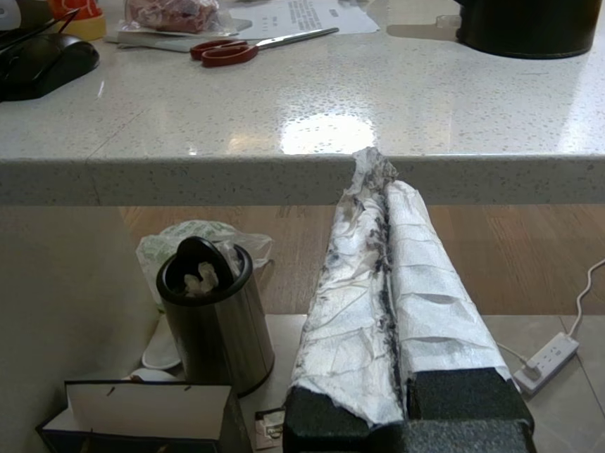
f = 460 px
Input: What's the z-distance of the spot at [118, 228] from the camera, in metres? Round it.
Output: 1.14
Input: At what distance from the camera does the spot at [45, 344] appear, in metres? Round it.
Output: 0.88
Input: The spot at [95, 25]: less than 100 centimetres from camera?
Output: Yes.
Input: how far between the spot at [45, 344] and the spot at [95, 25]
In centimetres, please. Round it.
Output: 60
